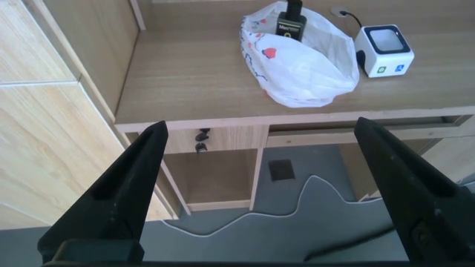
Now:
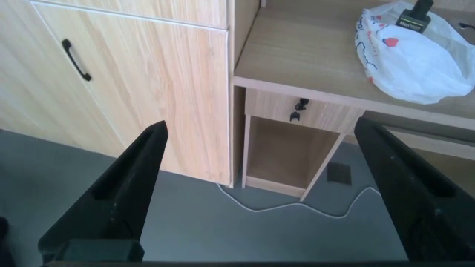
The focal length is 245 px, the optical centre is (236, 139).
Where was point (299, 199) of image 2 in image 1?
[248, 208]
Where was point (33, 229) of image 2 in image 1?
out of view
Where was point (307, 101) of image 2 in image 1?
[208, 129]
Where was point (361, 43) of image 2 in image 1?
[247, 55]
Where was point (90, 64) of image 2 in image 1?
out of view
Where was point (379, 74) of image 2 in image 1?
[271, 86]
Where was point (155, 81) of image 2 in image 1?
[26, 148]
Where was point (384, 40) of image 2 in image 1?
[263, 51]
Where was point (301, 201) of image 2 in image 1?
[251, 210]
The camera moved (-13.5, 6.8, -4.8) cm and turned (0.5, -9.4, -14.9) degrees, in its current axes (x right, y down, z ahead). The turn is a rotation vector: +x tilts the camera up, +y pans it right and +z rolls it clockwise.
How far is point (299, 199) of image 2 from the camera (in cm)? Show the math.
Same point in image 1: (248, 208)
Lens distortion: small
Without the rotation = (248, 208) rotated by (-0.5, 9.4, 14.9) degrees = (270, 217)
Shift in x = 270 − 299 = -29 px
Pixels from centre = 270 − 236 = 34 px
Depth = (focal length × move right − pixels from centre × move ahead) / shift = (245 × (-13.5) − 34 × (-4.8)) / (-29) = (-3307.5 − (-163.2)) / (-29) = -3144.3 / (-29) = 108.4 cm
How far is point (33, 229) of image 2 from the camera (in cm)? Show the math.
Same point in image 1: out of view, so can't triangulate
Depth by eye ≈ 99.2 cm
